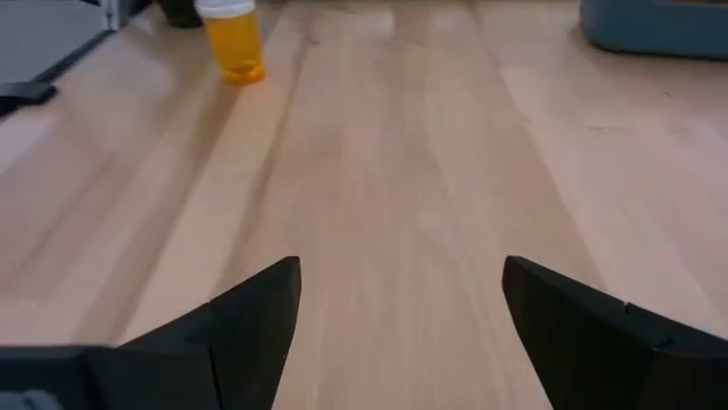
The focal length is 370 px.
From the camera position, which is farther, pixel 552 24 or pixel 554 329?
pixel 552 24

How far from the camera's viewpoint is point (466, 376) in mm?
155

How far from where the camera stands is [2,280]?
19.0 cm

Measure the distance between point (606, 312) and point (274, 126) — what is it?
25.8cm

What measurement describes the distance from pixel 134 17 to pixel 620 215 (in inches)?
21.90

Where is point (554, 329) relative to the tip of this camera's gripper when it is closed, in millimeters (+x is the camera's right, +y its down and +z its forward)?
(32, 9, -27)

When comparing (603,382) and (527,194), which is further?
(527,194)

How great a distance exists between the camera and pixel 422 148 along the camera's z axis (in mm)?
264

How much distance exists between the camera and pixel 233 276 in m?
0.191

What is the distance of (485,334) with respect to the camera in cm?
16.8

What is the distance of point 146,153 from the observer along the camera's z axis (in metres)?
0.263

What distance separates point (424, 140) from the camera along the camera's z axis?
0.271m

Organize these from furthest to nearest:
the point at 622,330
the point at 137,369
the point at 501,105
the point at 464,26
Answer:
1. the point at 464,26
2. the point at 501,105
3. the point at 622,330
4. the point at 137,369

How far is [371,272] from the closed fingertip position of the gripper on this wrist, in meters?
0.085

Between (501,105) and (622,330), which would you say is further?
(501,105)

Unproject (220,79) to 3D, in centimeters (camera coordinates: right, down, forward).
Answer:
(-13.5, -11.8, 34.0)

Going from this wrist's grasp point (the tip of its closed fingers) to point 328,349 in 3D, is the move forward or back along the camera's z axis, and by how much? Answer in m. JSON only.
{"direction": "forward", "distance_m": 0.055}

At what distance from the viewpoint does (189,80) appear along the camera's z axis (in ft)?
1.111

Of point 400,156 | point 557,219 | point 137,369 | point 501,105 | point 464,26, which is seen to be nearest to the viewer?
point 137,369

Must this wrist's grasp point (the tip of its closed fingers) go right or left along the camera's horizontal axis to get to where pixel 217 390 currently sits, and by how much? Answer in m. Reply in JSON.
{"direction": "left", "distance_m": 0.035}

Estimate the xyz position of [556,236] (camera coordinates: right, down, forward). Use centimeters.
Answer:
(10.8, 1.7, 20.7)

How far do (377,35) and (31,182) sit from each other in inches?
13.15

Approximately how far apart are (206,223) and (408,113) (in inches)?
6.81

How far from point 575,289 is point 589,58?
0.370 m

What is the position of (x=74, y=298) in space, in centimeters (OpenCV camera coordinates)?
(-14.6, 4.6, 18.2)

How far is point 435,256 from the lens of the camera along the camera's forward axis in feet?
0.651

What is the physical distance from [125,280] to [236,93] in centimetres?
19.0
